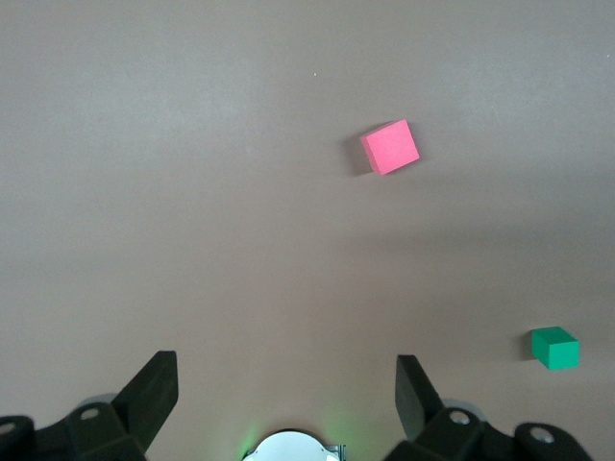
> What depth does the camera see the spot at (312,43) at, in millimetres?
approx. 539 millimetres
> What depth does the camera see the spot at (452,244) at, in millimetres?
approx. 619 millimetres
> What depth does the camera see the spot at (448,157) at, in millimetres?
approx. 583 millimetres
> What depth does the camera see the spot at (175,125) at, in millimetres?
approx. 566 millimetres
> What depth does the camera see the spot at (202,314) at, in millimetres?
approx. 646 millimetres
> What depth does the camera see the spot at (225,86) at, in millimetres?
approx. 553 millimetres
